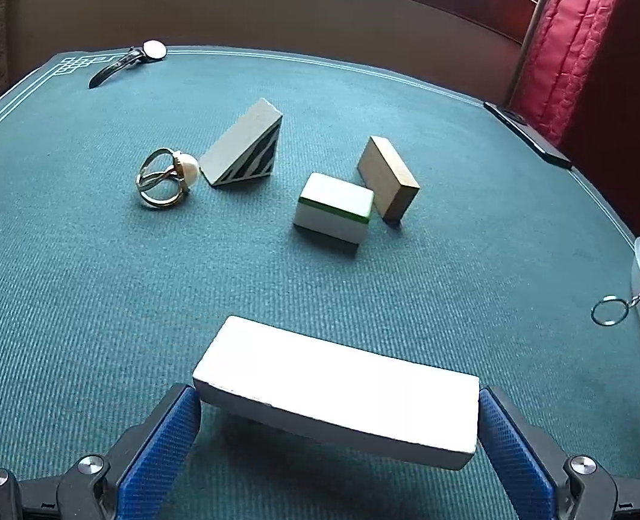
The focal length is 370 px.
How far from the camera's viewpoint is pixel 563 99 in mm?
486

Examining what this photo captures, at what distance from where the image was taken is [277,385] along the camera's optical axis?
10.7cm

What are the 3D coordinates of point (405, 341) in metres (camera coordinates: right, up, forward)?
(0.040, -0.038, 0.167)

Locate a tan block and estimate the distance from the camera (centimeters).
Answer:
[387, 176], 22.3 centimeters

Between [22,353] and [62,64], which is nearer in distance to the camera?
[22,353]

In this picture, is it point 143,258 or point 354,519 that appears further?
point 143,258

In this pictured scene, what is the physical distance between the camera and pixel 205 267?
0.171 metres

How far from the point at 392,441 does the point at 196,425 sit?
0.063 metres

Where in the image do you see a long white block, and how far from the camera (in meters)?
(337, 389), 0.107 meters

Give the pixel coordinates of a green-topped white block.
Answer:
(334, 206)

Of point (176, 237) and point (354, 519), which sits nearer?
point (354, 519)

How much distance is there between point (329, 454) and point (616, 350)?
0.729 feet

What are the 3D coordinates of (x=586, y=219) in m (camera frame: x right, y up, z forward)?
(0.296, 0.050, 0.336)

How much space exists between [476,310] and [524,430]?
119 millimetres

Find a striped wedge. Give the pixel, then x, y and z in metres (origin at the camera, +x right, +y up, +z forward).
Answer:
[243,155], at (-0.045, 0.062, 0.211)

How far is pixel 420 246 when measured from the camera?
8.58 inches

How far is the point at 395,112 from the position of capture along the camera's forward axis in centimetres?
37.1

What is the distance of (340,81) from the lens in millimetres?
407

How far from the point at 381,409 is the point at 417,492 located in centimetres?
5.0

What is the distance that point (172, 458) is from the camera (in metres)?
0.088

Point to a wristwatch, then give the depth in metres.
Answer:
(129, 58), 0.324 metres

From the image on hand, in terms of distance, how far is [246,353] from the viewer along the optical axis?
0.115 meters

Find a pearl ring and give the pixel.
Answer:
(163,172)
